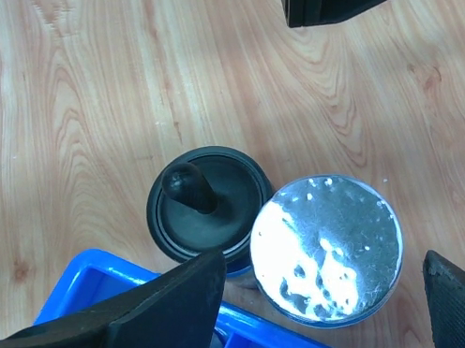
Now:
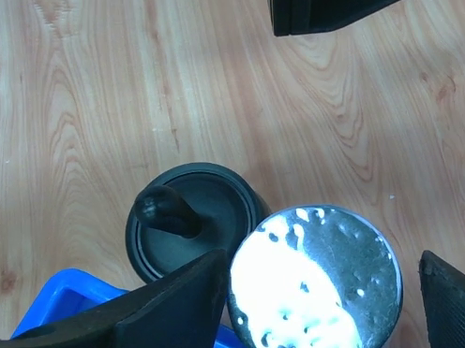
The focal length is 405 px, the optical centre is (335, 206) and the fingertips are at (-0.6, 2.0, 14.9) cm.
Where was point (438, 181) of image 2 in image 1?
[427, 164]
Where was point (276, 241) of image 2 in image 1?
[291, 206]
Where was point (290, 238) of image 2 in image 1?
[303, 203]
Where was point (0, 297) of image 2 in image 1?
[14, 285]
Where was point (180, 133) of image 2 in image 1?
[182, 126]
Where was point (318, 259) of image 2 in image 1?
[329, 221]
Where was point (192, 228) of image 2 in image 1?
[210, 203]
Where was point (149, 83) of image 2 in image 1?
[150, 79]
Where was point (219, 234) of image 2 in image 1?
[233, 210]
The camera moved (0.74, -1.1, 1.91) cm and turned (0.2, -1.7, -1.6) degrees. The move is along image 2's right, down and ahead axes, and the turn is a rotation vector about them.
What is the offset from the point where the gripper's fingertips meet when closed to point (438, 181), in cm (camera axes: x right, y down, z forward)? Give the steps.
In image 1: (427, 164)
Lens distortion: small
With the camera's turn undone = (427, 164) rotated by (-0.2, 1.7, 1.6) degrees = (441, 168)
Shift in y = 168 − 181 = -13 px
Pixels from centre = 168 − 206 = -38 px
Depth = (focal length × move down − pixels from centre × move ahead) / shift = (405 × (-1.1) − (-38) × 1.91) / (-13) = (-445.5 − (-72.58)) / (-13) = -372.92 / (-13) = 28.7 cm
Right of the camera = (x − centre x) × depth / focal length = (438 − 335) × 28.7 / 405 = 7.3 cm
Down from the camera = (y − centre y) × depth / focal length = (181 − 206) × 28.7 / 405 = -1.8 cm
From the fingertips = (right, down, depth) − fingertips = (7.3, -1.8, 28.7) − (-0.6, 2.0, 14.9) = (7.9, -3.8, 13.8) cm
Between the fingers? no
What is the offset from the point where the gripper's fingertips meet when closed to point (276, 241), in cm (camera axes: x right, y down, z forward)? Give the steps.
In image 1: (291, 206)
Lens distortion: small
With the camera's turn undone = (291, 206) rotated by (-0.2, 1.7, 1.6) degrees = (303, 206)
Shift in y = 206 − 241 = -35 px
Pixels from centre = 206 − 206 = 0 px
Depth = (focal length × move down − pixels from centre × move ahead) / shift = (405 × (-1.1) − 0 × 1.91) / (-35) = (-445.5 − 0) / (-35) = -445.5 / (-35) = 12.7 cm
Right of the camera = (x − centre x) × depth / focal length = (276 − 335) × 12.7 / 405 = -1.9 cm
Down from the camera = (y − centre y) × depth / focal length = (241 − 206) × 12.7 / 405 = 1.1 cm
From the fingertips = (right, down, depth) − fingertips = (-1.9, 1.1, 12.7) − (-0.6, 2.0, 14.9) = (-1.3, -0.9, -2.2) cm
Between the fingers? no
